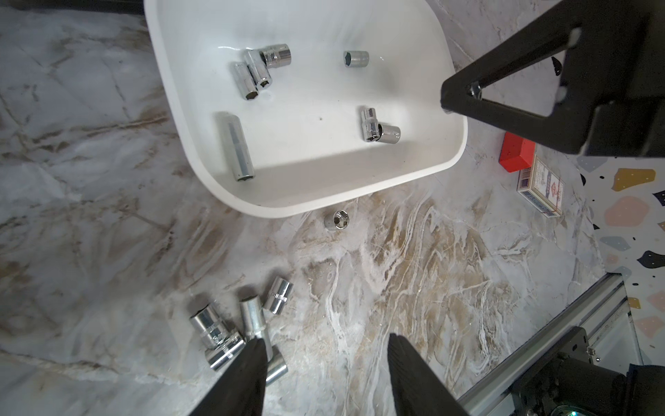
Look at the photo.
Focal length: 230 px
- Is the camera closer to point (414,201) than to the red block at (515,155)? Answer yes or no.
= yes
- For point (278,163) and the small printed carton at (541,193), which is farther from the camera?
= small printed carton at (541,193)
- Does point (74,57) fall at a range of less than 10 centimeters from the camera? Answer yes or no.
= no
- Tell me the distance from the viewpoint to point (129,47). In cm, please. Number only.
= 18
- Where along the depth axis is point (199,74), counting from the camera? In cm, please. Number only.
= 19
- So how far away from us is point (333,335) in this picture? In cm, please. Number only.
= 22
- The red block at (515,155) is how far from the small printed carton at (541,193)? In cm, please. Number only.
= 8
- Under 9 centimeters from the camera, point (74,24)? Answer yes or no.
= no
